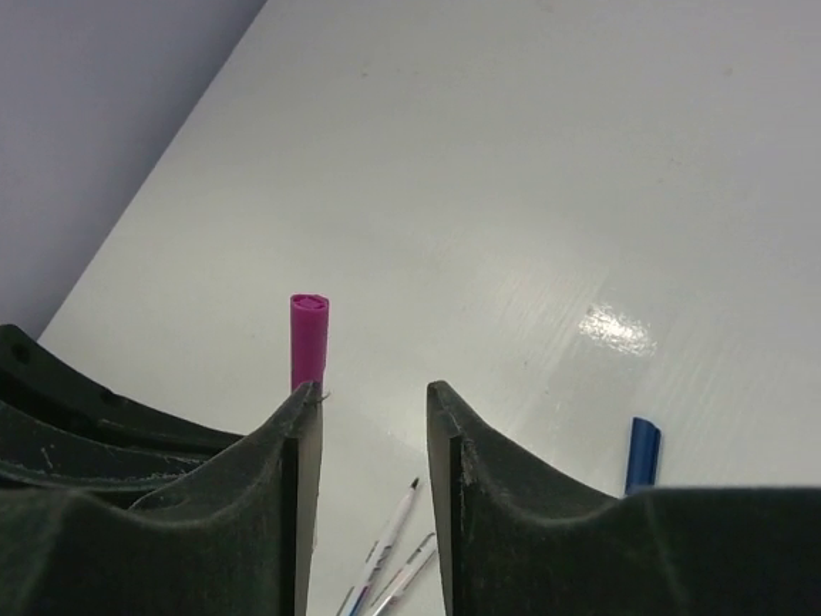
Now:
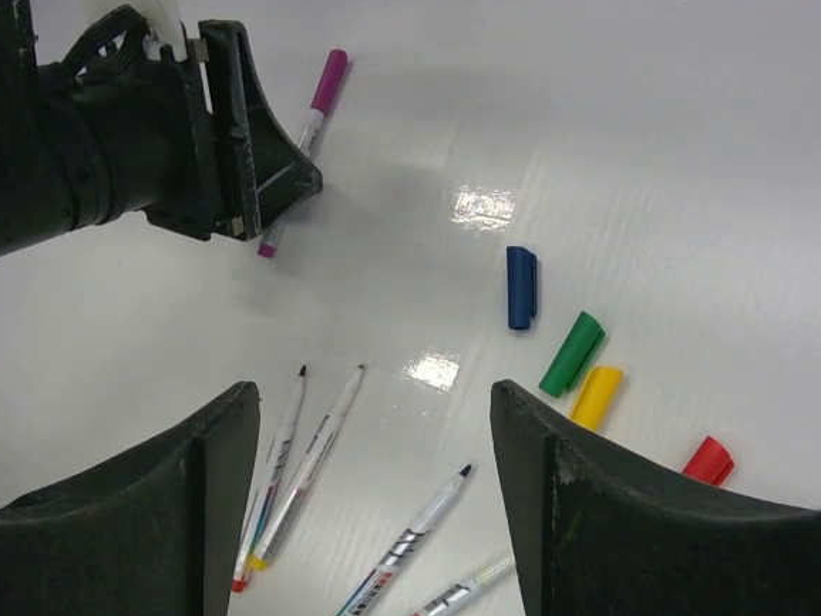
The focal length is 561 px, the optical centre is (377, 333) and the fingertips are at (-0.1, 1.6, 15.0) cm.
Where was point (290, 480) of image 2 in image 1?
[386, 585]
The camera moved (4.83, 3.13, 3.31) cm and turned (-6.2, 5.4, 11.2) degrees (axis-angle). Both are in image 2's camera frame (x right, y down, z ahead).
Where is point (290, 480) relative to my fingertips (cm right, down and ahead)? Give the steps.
In image 1: (386, 585)
Lens distortion: small
Corrected for the turn = (386, 585) rotated by (6.2, -5.4, -11.2) degrees = (375, 514)
Disparity in x = 375 - 290 = 85 px
Pixels from centre = 375 - 377 = -2 px
Depth = (focal length * move right - pixels from centre * move ahead) / disparity = (561 * 4.83 - (-2) * 3.31) / 85 = (2709.63 - (-6.62)) / 85 = 2716.25 / 85 = 32.0 cm
Right of the camera = (x - centre x) * depth / focal length = (290 - 377) * 32.0 / 561 = -5.0 cm
Down from the camera = (y - centre y) * depth / focal length = (480 - 333) * 32.0 / 561 = 8.4 cm
From the fingertips = (right, down, depth) - fingertips = (-5.0, 8.4, 32.0) - (-0.1, 1.6, 15.0) = (-4.9, 6.8, 17.0) cm
If I closed now, would that point be between the fingertips? no
